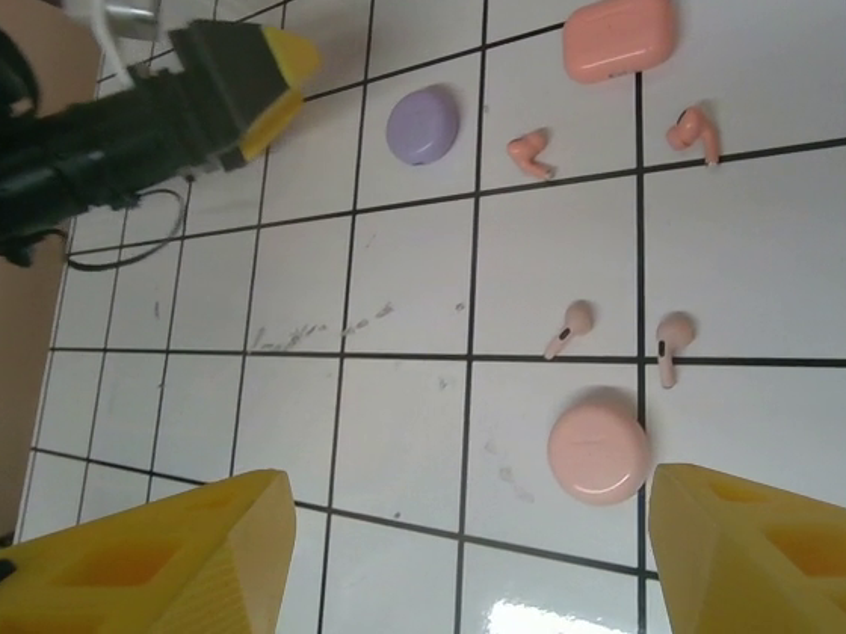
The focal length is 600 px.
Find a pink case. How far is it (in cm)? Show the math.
Pixel: (618, 33)
Edges: (563, 52), (679, 19)
Size in pixels = sqrt((679 - 563)^2 + (52 - 19)^2) = 121 px
True size ≈ 6.2 cm
Depth = focal length * true size / size in pixels = 600 * 6.2 / 121 = 30.7 cm
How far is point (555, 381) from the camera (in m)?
0.319
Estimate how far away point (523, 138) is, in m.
0.346
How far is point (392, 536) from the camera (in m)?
0.356
